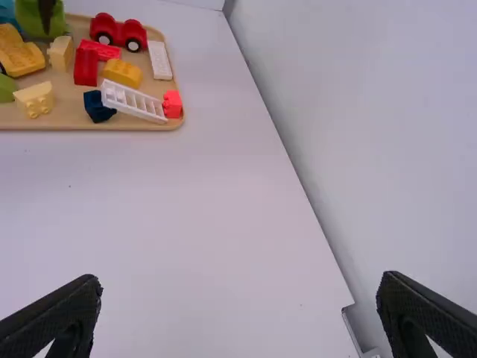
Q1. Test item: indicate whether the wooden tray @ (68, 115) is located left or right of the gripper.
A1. left

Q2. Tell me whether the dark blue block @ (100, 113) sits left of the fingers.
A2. yes

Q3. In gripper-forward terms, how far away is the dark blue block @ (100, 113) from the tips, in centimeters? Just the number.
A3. 34.1

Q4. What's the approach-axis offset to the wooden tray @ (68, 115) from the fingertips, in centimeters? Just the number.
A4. 34.5

